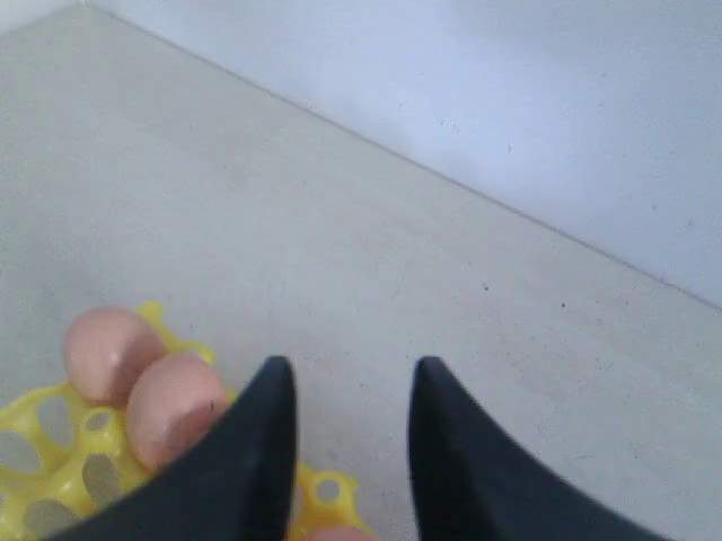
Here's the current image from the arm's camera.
Q1. When you look at this photo, can you tell me which of the two, the spot at pixel (x=76, y=192) or the spot at pixel (x=582, y=242), is positioned farther away from the camera that took it?
A1. spot at pixel (x=76, y=192)

Q2. Depth reading at the spot at pixel (x=397, y=184), in inches?
A2. 16.7

Q3. What's farther from the viewpoint: the spot at pixel (x=706, y=92) or the spot at pixel (x=70, y=74)?
A3. spot at pixel (x=70, y=74)

Q4. Please tell me the depth of the spot at pixel (x=186, y=315) as seen from the camera. I need it in inches.
A4. 13.8

Q5. How far away does the spot at pixel (x=96, y=254) sit from the point where this was shot, in inches?
A5. 15.6

Q6. What's the distance between the spot at pixel (x=96, y=254) and the spot at pixel (x=706, y=92), in inches?
A6. 15.0

